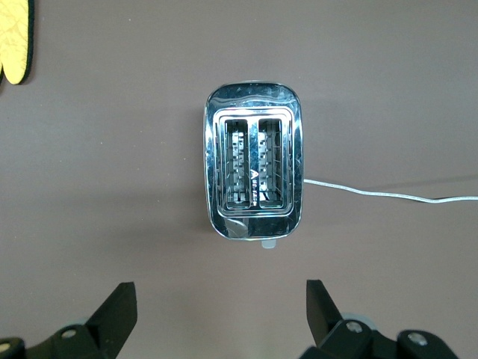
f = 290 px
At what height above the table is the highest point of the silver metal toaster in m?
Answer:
Its top is 0.183 metres up.
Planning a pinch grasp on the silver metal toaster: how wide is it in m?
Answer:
Just about 0.150 metres.
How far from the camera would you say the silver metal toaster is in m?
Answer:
About 0.442 metres.
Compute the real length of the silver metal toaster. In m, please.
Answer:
It comes to about 0.242 metres.
